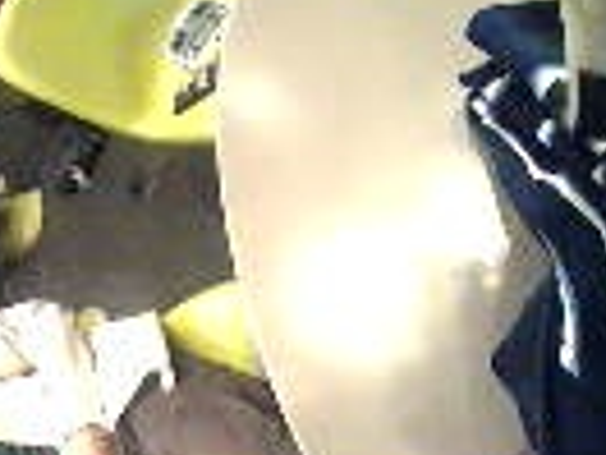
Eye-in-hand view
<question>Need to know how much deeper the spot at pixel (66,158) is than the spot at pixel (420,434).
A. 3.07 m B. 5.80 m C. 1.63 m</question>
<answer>C.</answer>
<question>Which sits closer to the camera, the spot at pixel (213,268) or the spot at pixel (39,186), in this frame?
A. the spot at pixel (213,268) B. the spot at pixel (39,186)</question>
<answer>A.</answer>
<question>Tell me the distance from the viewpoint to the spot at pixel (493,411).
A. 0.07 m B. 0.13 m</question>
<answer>B.</answer>
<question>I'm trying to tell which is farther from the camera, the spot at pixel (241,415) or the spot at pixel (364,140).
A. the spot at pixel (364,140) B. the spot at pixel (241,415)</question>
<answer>B.</answer>
